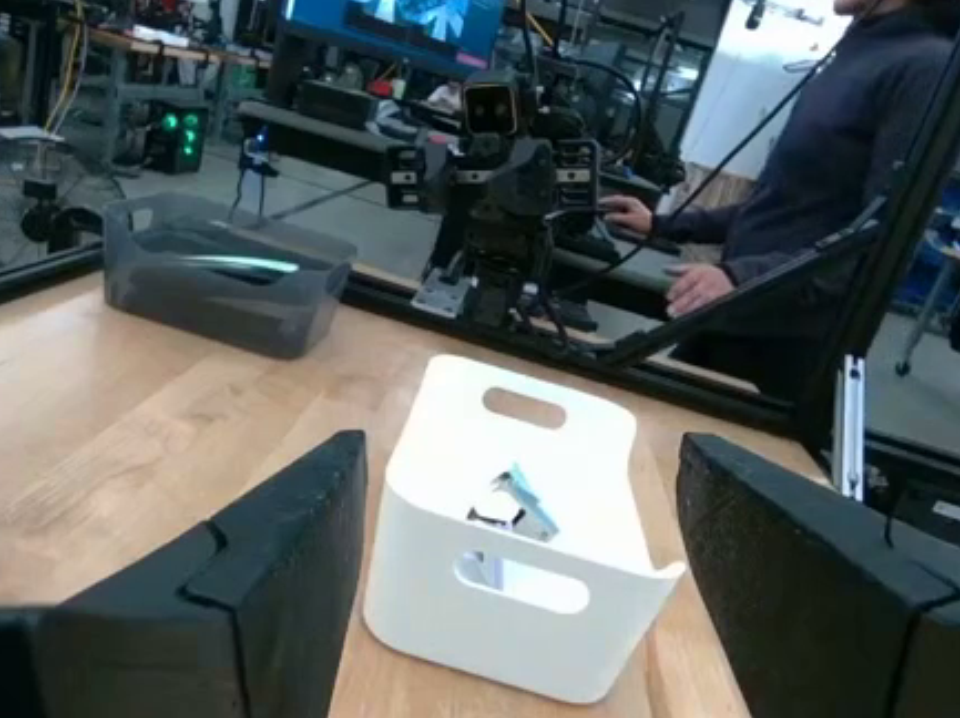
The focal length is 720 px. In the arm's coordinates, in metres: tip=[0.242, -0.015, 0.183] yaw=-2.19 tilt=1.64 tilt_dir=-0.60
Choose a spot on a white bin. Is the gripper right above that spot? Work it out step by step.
White bin: pixel (546, 634)
Spot straight below the gripper: below the image
Offset right in the image ≈ 0.077 m
Offset up in the image ≈ 0.166 m
Image right, in the arm's axes = (cos(yaw), sin(yaw)) = (cos(-2.19), sin(-2.19)) = (-0.580, -0.814)
Image up, in the arm's axes = (-sin(yaw), cos(yaw)) = (0.814, -0.580)
Move = offset right · image right + offset up · image up = 0.077 · (-0.580, -0.814) + 0.166 · (0.814, -0.580) = (0.090, -0.159) m
Goal = tip + move = (0.242, -0.015) + (0.090, -0.159) = (0.332, -0.174) m
Length of the move = √(0.090² + (-0.159)²) = 0.183 m
Lined up (within 0.02 m)? 0.183 ≥ 0.02, so no
